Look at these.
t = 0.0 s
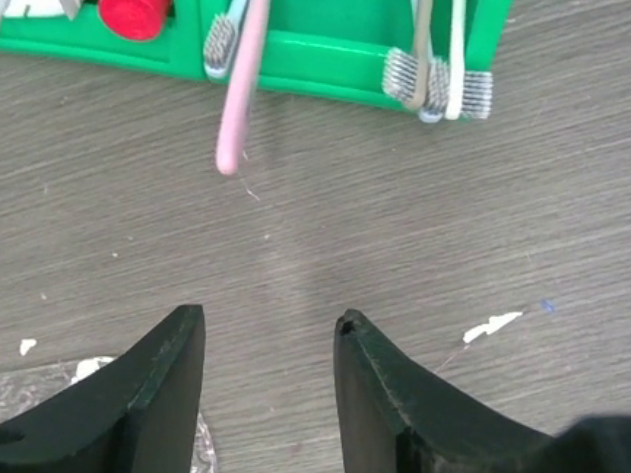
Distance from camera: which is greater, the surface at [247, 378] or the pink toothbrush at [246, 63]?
The surface at [247, 378].
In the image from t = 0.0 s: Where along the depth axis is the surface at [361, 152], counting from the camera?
31.1 cm.
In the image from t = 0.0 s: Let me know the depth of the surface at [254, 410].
30.9 cm.
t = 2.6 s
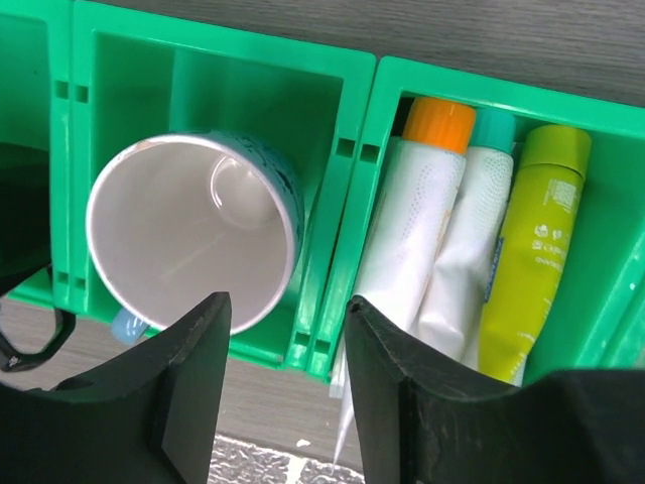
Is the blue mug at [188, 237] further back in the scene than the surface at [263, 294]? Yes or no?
Yes.
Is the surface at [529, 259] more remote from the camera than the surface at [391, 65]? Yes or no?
Yes.
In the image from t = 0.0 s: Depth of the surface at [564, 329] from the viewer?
30.0 cm.
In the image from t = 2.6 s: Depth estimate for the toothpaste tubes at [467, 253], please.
20.8 cm.
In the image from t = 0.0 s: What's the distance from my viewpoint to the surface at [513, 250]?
30.3 cm.
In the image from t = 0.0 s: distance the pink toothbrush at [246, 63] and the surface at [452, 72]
8.2 cm.
